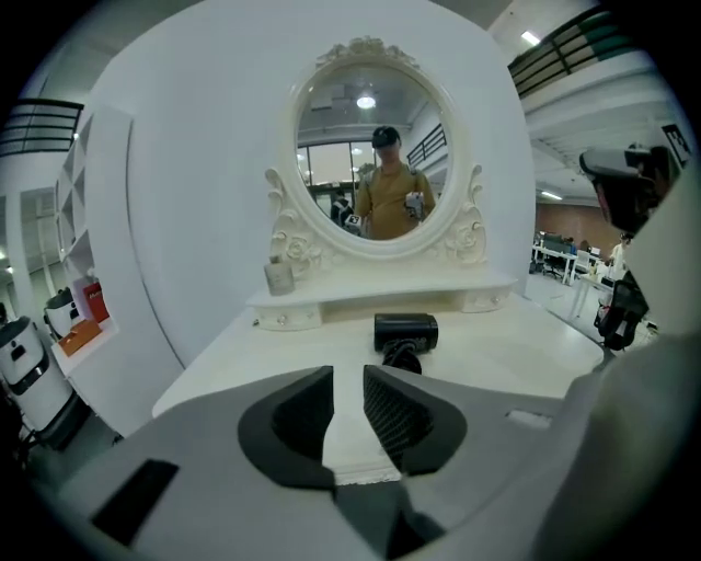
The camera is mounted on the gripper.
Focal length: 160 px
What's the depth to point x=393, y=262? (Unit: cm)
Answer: Its depth is about 46.9 cm.
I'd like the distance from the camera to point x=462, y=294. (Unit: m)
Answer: Point x=462, y=294 sits about 0.397 m away.
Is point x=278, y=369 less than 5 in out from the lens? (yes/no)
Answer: no
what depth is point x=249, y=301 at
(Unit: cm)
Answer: 38.8 cm or so.
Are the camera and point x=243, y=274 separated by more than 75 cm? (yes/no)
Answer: no
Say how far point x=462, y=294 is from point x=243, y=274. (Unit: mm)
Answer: Estimated: 688 mm.
